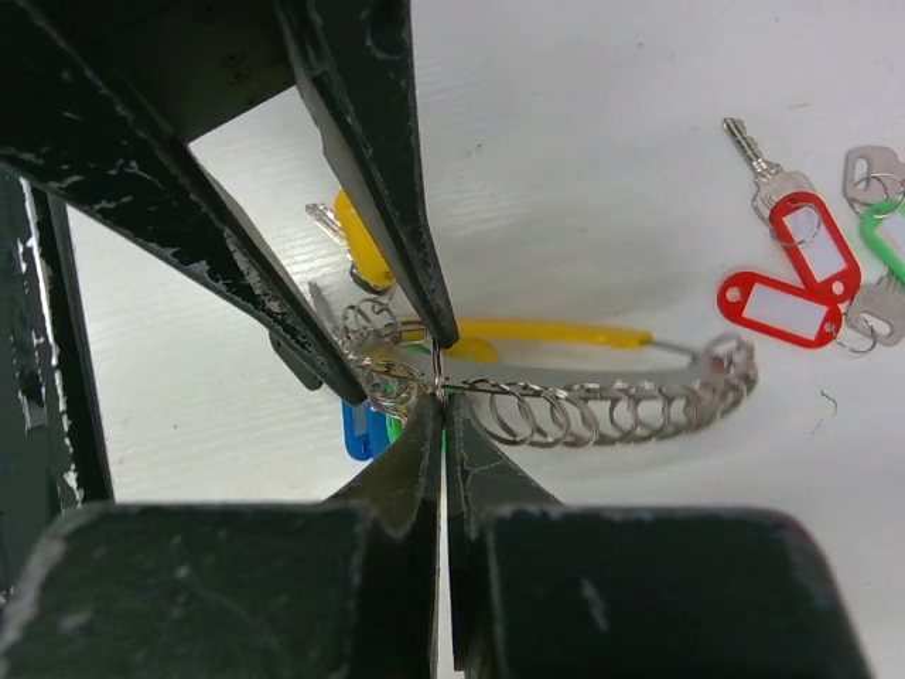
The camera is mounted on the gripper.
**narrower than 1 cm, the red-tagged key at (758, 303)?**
No

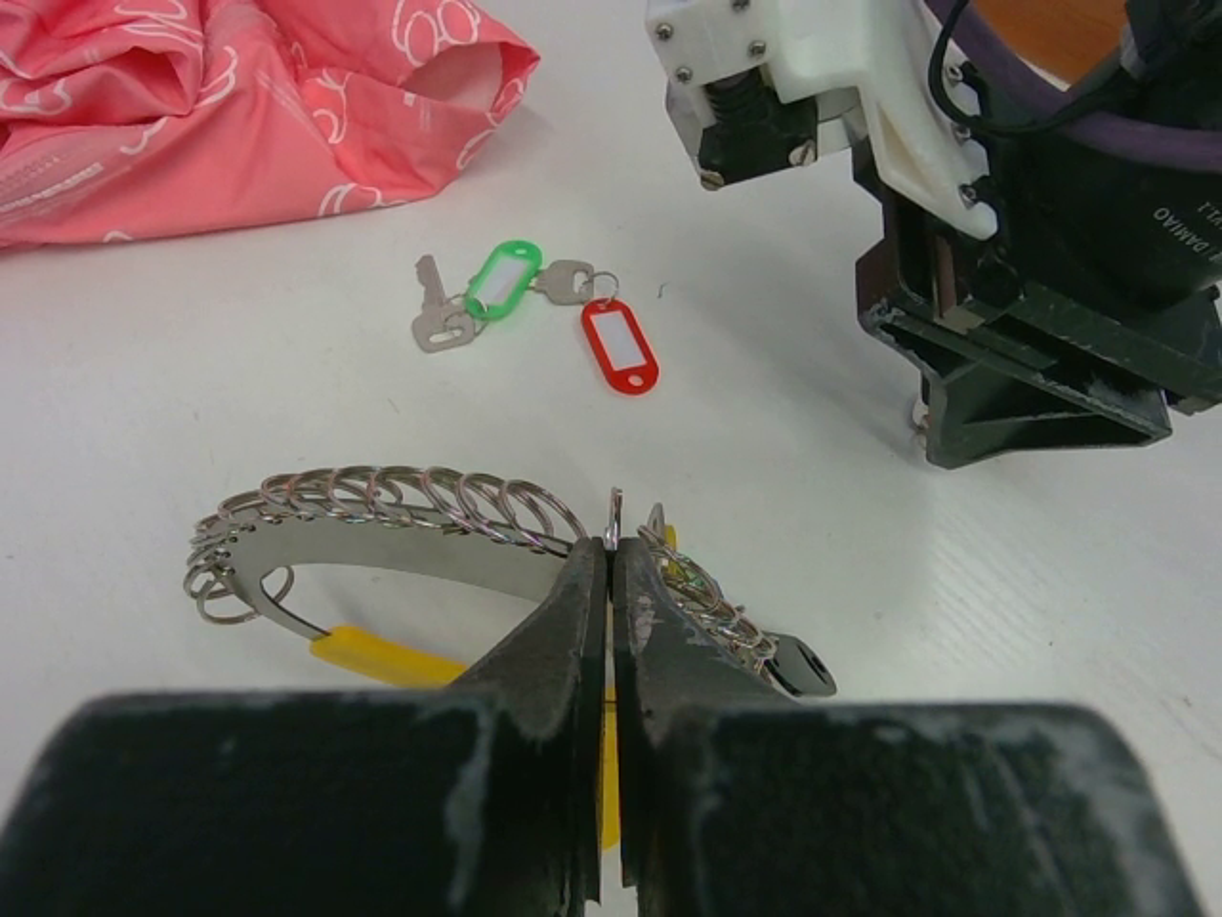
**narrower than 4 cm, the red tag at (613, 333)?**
Yes

